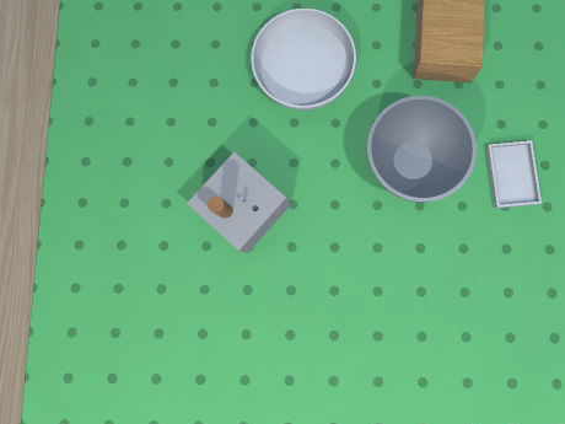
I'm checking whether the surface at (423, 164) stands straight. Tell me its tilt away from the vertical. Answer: 90°
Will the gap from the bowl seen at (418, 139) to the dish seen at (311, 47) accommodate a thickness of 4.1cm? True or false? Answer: True
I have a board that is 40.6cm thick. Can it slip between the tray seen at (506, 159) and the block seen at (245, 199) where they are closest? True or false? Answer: False
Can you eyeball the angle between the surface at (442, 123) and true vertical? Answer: 26°
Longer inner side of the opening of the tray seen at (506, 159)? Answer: 7.0cm
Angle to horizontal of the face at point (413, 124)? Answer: 54°
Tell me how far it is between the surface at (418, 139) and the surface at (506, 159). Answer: 10.8cm
